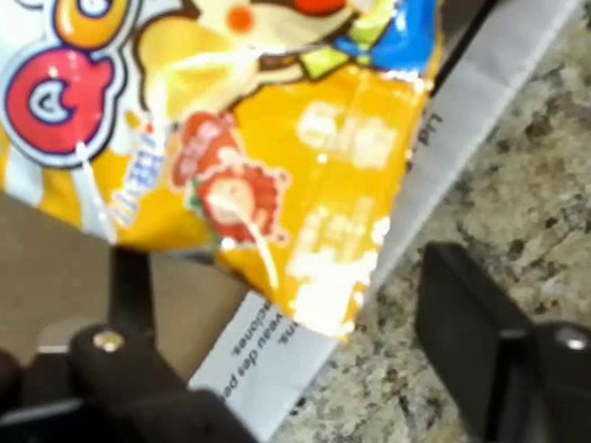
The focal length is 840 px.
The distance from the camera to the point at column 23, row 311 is 8 in.
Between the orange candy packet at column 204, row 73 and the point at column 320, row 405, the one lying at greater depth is the point at column 320, row 405.
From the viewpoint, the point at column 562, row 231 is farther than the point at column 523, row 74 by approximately 3 in.
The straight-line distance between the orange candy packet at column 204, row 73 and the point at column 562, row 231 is 6 in.
